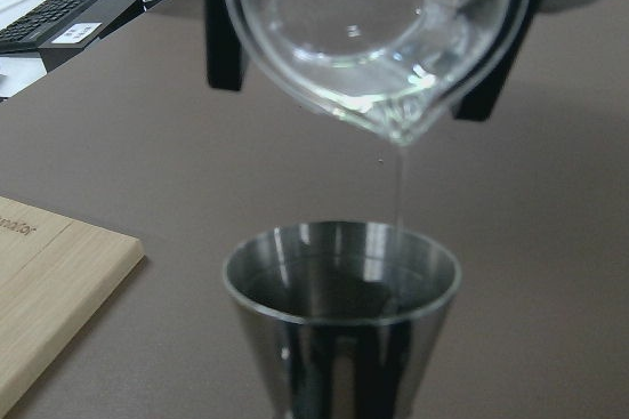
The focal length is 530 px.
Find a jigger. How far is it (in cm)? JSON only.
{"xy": [341, 300], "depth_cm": 13.1}
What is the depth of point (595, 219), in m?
0.388
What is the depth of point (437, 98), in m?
0.130
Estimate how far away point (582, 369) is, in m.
0.296
